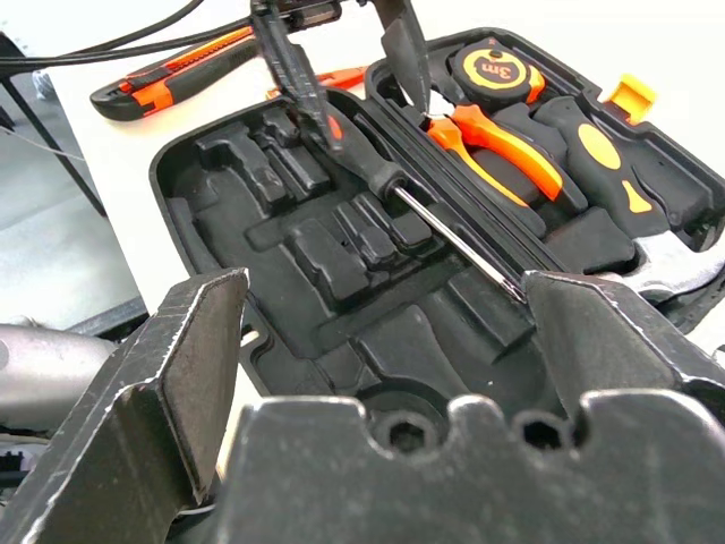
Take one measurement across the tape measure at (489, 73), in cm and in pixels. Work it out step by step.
True span ≈ 6.3 cm
Endpoints: (458, 51), (529, 102)
Apparent span = sqrt((529 - 458)^2 + (102 - 51)^2) = 87 px
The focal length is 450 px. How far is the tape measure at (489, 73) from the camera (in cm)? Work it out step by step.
Depth = focal length * true span / apparent span = 450 * 6.3 / 87 = 32.6 cm
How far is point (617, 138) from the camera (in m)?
0.29
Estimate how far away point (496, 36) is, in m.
0.34
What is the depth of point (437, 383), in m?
0.20
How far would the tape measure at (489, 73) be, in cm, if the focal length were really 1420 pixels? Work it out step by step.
Depth = focal length * true span / apparent span = 1420 * 6.3 / 87 = 102.8 cm
